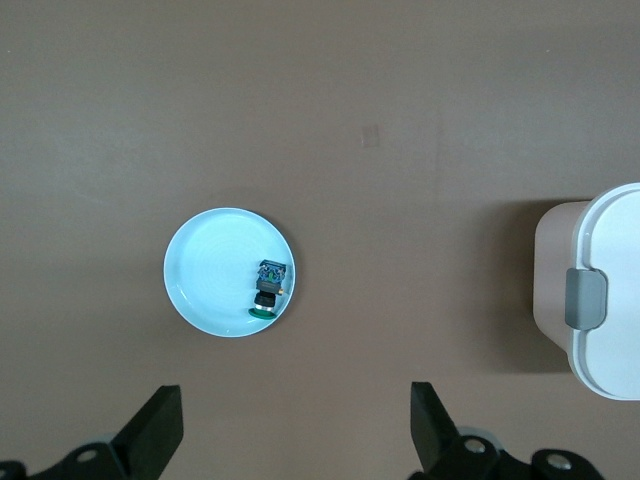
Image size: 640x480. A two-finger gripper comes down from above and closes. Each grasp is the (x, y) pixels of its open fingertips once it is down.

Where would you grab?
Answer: [[245, 284], [307, 289]]

